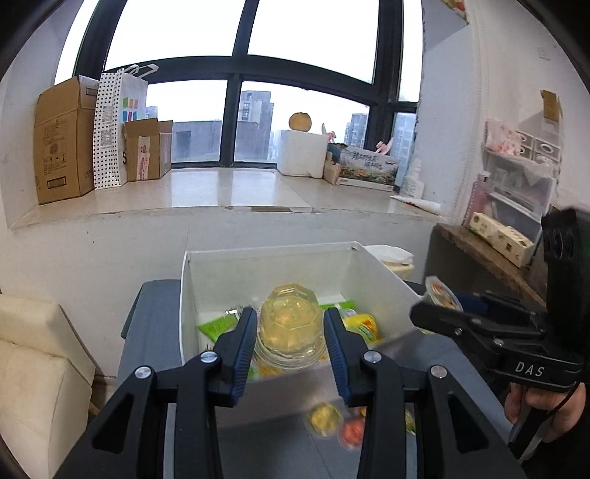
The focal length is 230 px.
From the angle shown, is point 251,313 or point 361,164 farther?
point 361,164

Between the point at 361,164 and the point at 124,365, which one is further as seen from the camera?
the point at 361,164

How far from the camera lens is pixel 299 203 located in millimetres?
525

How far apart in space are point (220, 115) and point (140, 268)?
0.725m

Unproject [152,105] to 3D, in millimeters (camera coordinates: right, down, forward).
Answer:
(-587, -635, 675)

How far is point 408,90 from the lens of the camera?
0.781 m

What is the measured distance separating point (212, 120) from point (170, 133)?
18.7cm

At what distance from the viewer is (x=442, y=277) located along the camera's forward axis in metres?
0.843

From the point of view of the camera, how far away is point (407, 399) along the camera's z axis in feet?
0.208

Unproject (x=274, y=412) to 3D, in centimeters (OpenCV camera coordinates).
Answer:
(-1.8, 17.0, 20.1)

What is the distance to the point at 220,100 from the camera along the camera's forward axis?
2.518 feet

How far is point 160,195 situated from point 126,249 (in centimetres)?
15.9

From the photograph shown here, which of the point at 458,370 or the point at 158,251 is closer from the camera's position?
the point at 458,370

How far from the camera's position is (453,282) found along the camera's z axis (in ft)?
2.985

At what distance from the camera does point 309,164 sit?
2.694 feet

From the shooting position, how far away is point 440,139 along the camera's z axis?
0.643 metres

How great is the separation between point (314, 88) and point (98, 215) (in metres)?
0.966
